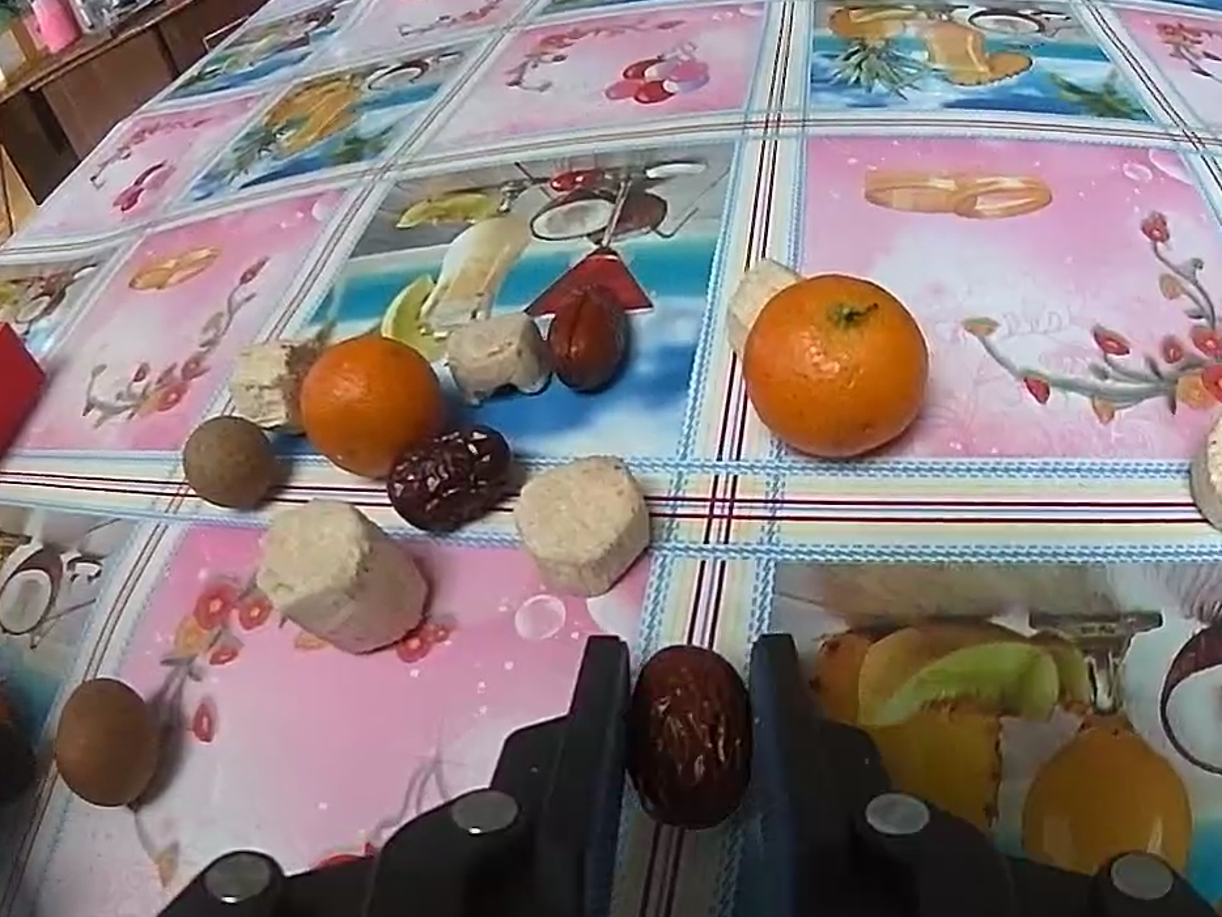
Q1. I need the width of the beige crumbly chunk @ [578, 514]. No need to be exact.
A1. 1 in.

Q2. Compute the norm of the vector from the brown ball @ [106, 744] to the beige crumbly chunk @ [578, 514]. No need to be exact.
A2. 4 in.

